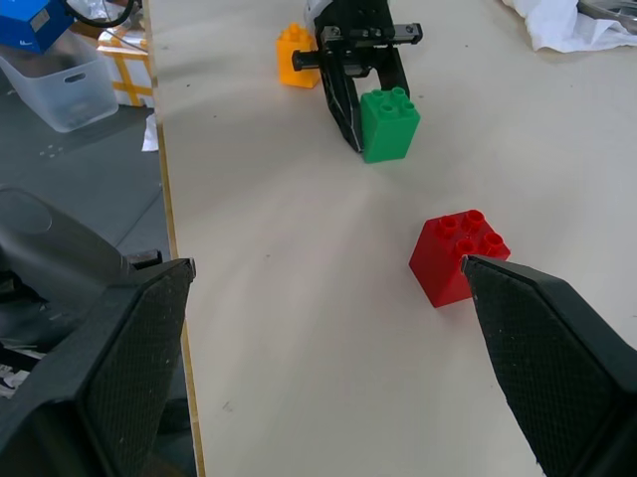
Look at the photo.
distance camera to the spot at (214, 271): 8 in
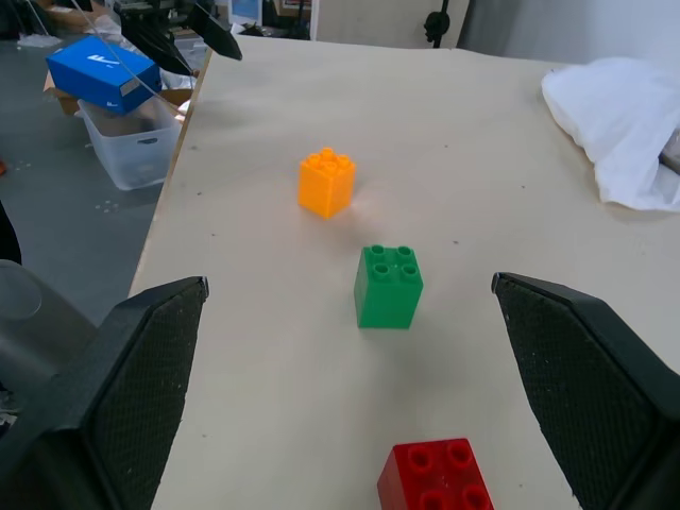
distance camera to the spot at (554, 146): 18 in
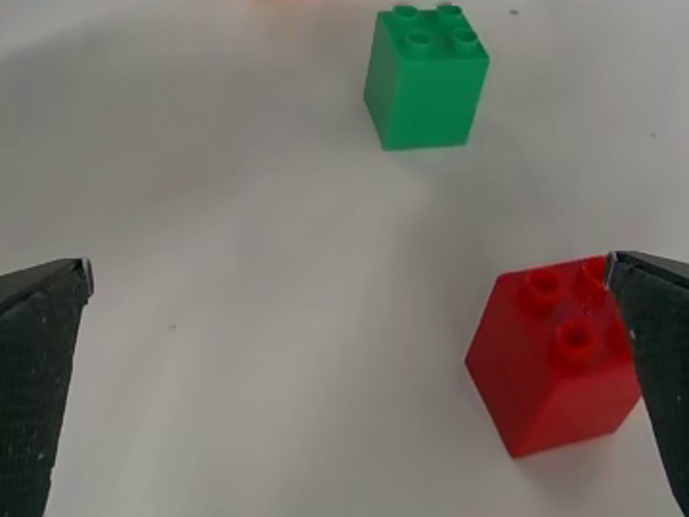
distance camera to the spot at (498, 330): 7 in
